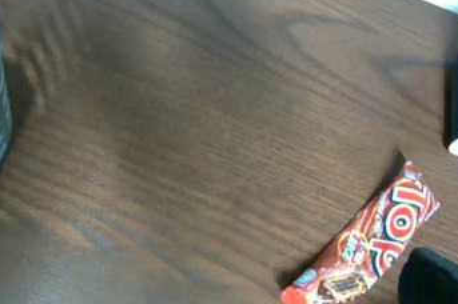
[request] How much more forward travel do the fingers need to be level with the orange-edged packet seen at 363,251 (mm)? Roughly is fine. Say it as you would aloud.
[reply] One hundred ninety-three millimetres.
